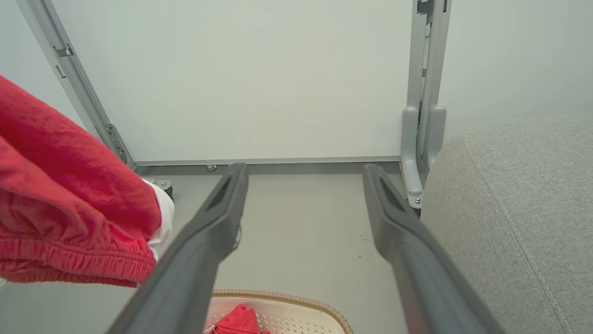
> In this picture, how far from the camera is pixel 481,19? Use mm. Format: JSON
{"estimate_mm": 642}
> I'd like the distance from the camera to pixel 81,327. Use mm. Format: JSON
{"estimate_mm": 656}
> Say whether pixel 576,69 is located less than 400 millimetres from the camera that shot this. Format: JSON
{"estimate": false}
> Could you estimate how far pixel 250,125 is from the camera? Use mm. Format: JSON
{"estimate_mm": 914}
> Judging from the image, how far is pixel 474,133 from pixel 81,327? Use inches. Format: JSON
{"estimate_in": 36.9}
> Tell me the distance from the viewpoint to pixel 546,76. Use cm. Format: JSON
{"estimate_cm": 67.9}
